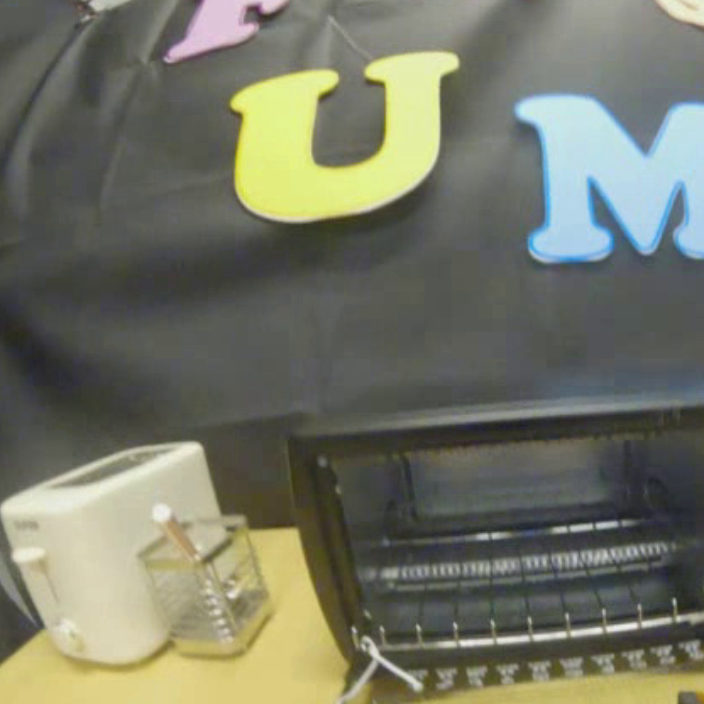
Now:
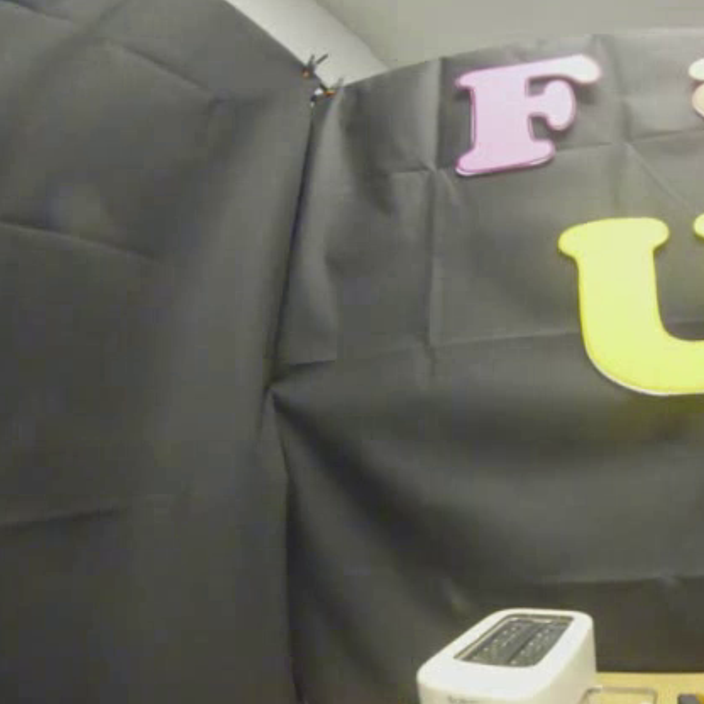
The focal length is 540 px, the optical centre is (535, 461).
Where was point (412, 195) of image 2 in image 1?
[118, 87]
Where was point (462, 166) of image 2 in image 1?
[170, 55]
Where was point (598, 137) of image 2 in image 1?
[305, 15]
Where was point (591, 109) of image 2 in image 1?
out of view
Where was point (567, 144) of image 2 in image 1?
[273, 24]
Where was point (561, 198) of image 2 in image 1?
[250, 68]
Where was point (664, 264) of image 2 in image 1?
[327, 107]
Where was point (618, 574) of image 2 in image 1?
[265, 410]
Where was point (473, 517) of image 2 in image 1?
[125, 375]
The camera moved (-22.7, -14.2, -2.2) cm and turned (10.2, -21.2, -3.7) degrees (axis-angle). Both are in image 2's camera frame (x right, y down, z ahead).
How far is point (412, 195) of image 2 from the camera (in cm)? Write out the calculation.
Same point in image 1: (118, 87)
Lens distortion: too large to triangulate
Depth ≈ 90.4 cm
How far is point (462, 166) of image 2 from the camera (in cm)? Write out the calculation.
Same point in image 1: (170, 55)
Lens distortion: too large to triangulate
Depth ≈ 91.1 cm
